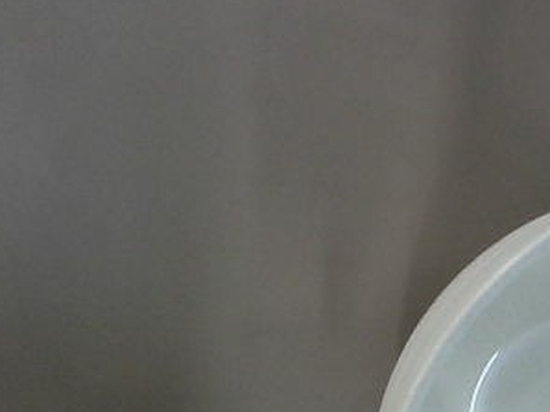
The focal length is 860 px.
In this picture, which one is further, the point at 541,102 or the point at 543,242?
the point at 541,102

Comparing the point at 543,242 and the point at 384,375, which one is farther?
the point at 384,375

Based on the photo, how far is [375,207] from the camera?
0.767 ft

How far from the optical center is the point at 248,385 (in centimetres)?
23.5

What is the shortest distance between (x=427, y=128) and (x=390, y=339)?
0.195 feet

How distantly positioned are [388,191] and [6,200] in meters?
0.099

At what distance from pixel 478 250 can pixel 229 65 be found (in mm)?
85

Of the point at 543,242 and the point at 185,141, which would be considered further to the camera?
the point at 185,141

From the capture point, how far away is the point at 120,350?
0.757ft

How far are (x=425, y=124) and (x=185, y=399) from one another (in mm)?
100

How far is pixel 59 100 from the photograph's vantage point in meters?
0.222

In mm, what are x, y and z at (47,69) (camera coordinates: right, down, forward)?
(-56, -33, 221)

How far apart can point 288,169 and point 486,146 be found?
0.055 meters

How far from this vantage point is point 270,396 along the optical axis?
9.30 inches

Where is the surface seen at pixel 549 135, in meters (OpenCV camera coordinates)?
(0.076, -0.020, 0.237)

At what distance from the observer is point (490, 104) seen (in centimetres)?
23.4

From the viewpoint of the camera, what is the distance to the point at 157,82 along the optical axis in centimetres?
22.4

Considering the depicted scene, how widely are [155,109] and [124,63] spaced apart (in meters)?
0.013

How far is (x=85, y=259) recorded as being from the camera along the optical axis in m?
0.227

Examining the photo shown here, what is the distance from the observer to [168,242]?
229 millimetres

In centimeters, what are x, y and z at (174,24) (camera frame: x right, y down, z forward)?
(-2.5, -4.5, 22.3)
